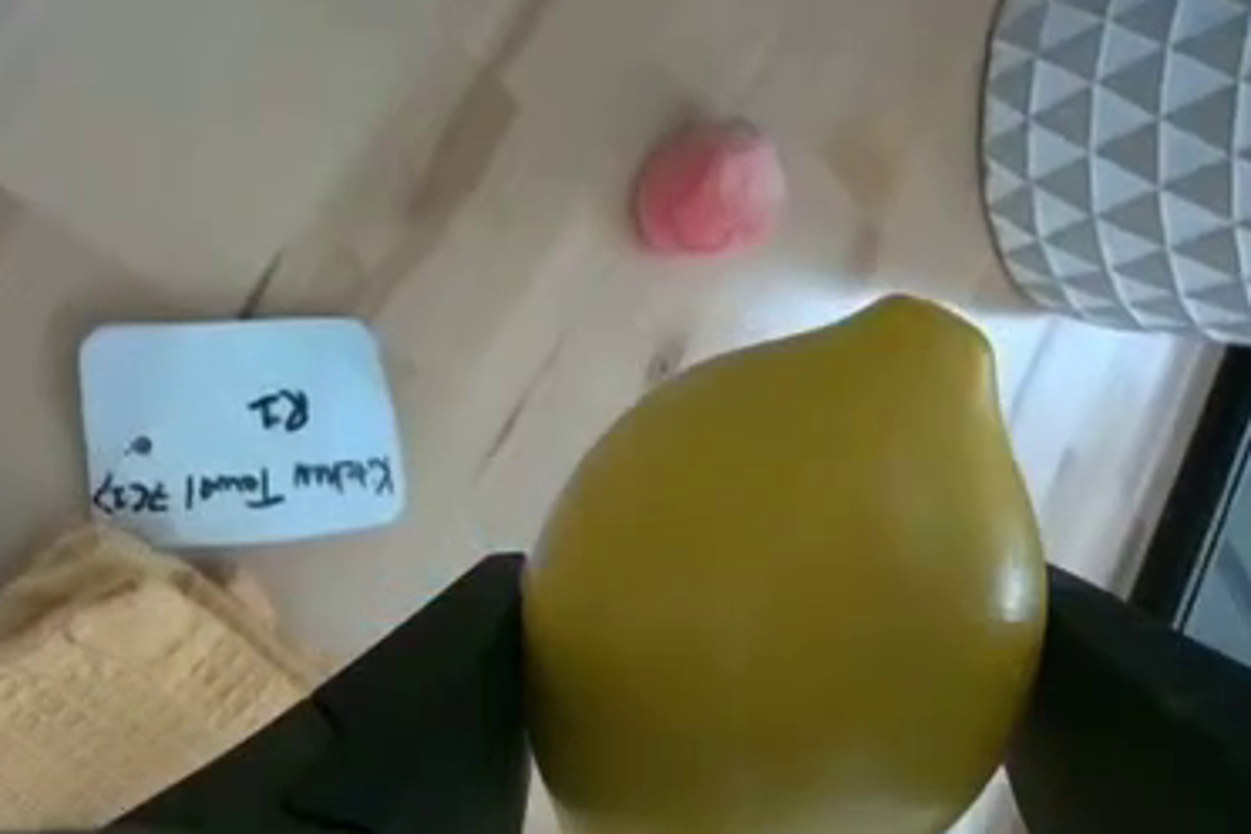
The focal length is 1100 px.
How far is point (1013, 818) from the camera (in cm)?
39.4
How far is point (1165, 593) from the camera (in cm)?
43.0
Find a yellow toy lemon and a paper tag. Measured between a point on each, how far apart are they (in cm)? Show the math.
Yellow toy lemon: pixel (791, 576), depth ≈ 8.1 cm
Paper tag: pixel (237, 408), depth ≈ 16.5 cm
Offset in the image plane ≈ 7.6 cm
Depth offset = 16.5 − 8.1 = 8.4 cm
Total distance = √(offset in the image plane² + depth offset²) = √(7.6² + 8.4²) = 11.3 cm
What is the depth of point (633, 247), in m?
0.22
